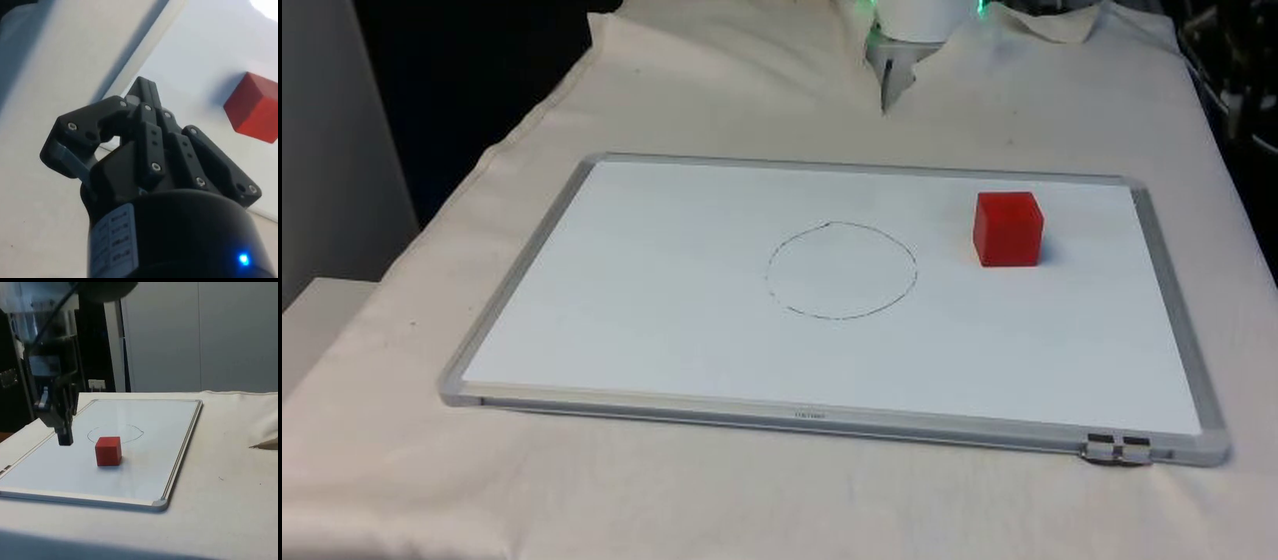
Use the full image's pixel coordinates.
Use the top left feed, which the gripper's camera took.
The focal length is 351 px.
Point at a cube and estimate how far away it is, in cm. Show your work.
Position in the image: (257, 108)
Opposite edges: (247, 135), (266, 78)
Size in the image = √((266 − 247)² + (135 − 78)²) = 60 px
Actual size ≈ 6.5 cm
Distance = focal length × actual size / size in the image = 351 × 6.5 / 60 = 38.0 cm
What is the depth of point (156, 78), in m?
0.393
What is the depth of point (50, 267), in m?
0.649
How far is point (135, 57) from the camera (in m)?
0.378
